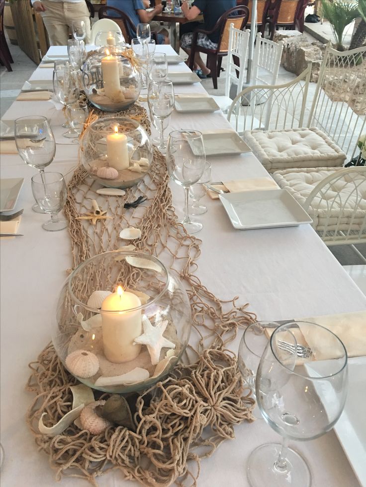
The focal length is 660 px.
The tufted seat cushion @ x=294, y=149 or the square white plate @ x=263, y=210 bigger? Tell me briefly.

The tufted seat cushion.

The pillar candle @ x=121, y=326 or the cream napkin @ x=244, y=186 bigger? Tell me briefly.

The cream napkin.

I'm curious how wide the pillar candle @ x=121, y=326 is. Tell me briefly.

roughly 6 centimetres

